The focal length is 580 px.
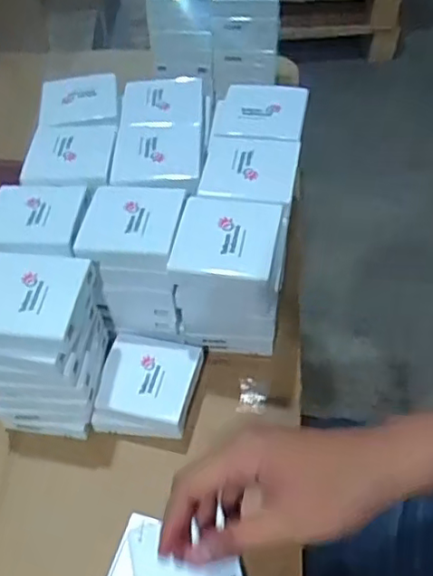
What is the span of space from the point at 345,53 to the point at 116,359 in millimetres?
1982

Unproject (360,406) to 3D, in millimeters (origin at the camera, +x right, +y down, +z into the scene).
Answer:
(325, 269, 1324)

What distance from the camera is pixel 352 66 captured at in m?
1.90

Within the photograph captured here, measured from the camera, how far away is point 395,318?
144.8 cm

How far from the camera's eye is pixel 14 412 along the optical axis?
51.3 cm

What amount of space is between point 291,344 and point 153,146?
23.9 centimetres

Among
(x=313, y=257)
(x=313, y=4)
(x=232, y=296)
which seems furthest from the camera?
(x=313, y=4)

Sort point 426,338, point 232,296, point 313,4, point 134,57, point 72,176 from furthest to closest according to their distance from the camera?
point 313,4
point 426,338
point 134,57
point 72,176
point 232,296

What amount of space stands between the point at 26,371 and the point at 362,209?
4.458 ft

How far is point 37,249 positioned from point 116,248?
6.8 centimetres

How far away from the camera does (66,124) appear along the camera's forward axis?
1.966 feet

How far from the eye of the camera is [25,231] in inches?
20.04

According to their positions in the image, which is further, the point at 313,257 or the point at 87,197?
the point at 313,257

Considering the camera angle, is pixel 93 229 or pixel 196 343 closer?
pixel 93 229

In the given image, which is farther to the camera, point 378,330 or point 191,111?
point 378,330

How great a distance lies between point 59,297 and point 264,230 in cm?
18.0

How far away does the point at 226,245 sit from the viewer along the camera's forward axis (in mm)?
492

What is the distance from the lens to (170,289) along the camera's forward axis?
1.669ft

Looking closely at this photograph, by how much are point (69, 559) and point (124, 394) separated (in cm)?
17.5

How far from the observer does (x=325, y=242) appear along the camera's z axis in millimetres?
1701

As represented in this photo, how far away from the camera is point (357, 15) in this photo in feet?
6.71

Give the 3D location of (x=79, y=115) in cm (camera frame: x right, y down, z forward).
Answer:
(-14.1, -17.6, 60.2)

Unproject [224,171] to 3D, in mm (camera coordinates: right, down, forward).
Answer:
(6, -108, 552)
